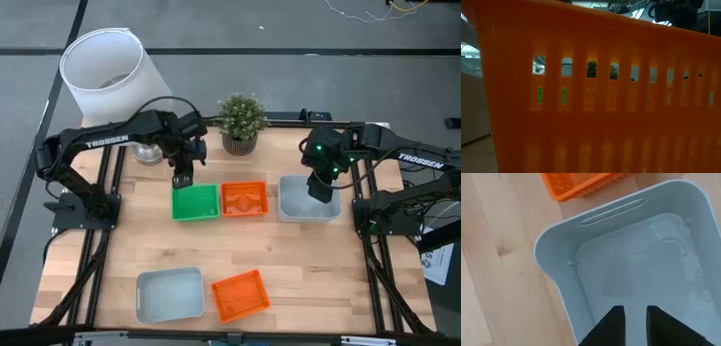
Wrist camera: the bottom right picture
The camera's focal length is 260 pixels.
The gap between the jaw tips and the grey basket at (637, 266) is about 17.5 cm.
